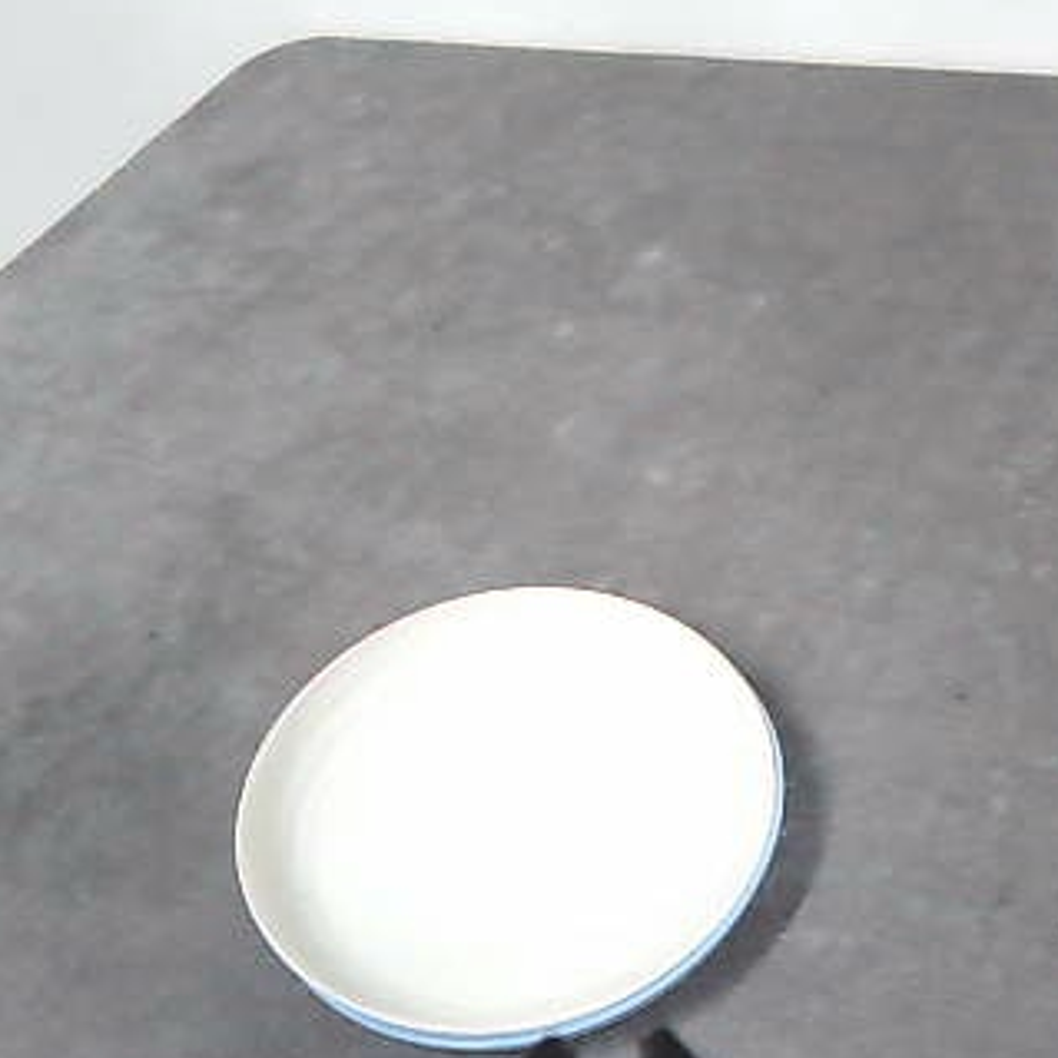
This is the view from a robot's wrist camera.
Side to side, the width of the white plate at [512, 814] is about 0.199 metres.
From the look of it, the white plate at [512, 814] is 0.570 metres from the camera.
